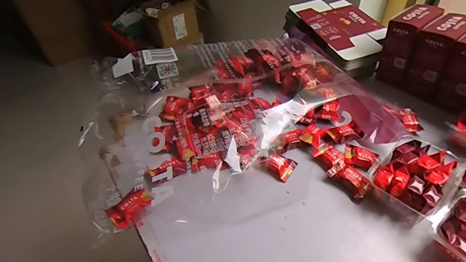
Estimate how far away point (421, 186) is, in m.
0.352
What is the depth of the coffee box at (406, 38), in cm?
53.0
